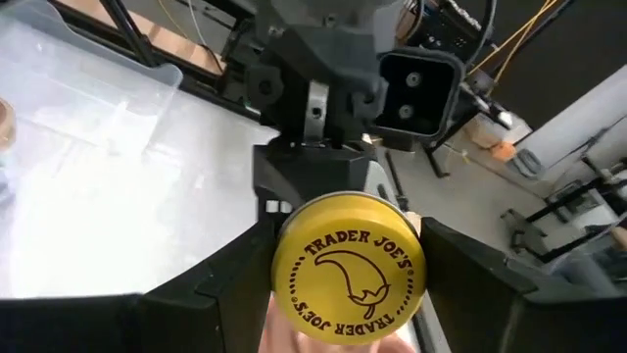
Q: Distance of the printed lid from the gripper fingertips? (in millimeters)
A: 21 mm
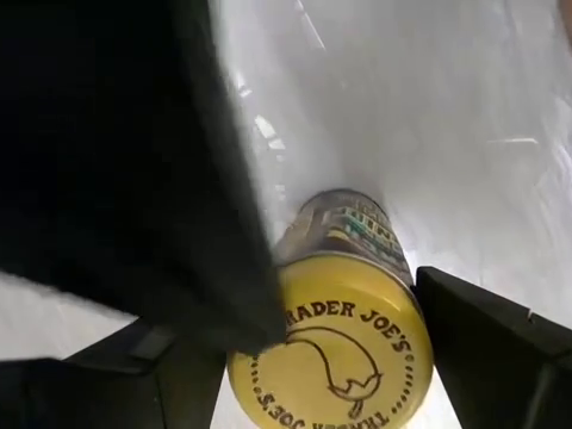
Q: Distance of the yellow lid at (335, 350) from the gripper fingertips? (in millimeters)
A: 22 mm
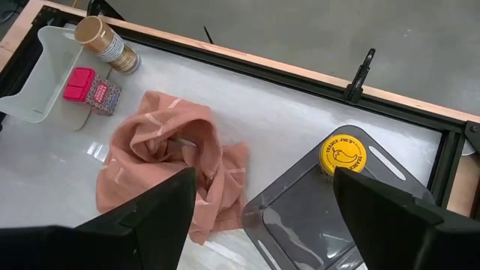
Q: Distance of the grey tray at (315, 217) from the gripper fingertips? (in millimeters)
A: 292 mm
